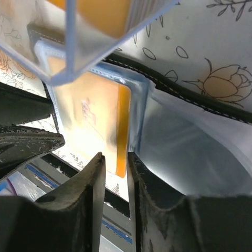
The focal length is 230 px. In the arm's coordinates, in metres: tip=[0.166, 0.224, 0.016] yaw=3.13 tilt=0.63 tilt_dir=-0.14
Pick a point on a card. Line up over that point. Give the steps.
Card: pixel (122, 131)
Spot straight below the gripper: (120, 151)
Gap right in the image: about 0.002 m
Gap up in the image: about 0.020 m
Image right, in the arm's axes = (cos(yaw), sin(yaw)) = (cos(3.13), sin(3.13)) = (-1.000, 0.012)
Image up, in the arm's axes = (-sin(yaw), cos(yaw)) = (-0.012, -1.000)
Move = gap right * image right + gap up * image up = 0.002 * (-1.000, 0.012) + 0.020 * (-0.012, -1.000) = (-0.002, -0.020) m
New position = tip + move = (0.166, 0.224) + (-0.002, -0.020) = (0.164, 0.204) m
Length of the move = sqrt((-0.002)^2 + (-0.020)^2) = 0.02010 m
Lined up to begin with (within 0.02 m)? 0.02010 >= 0.02, so no
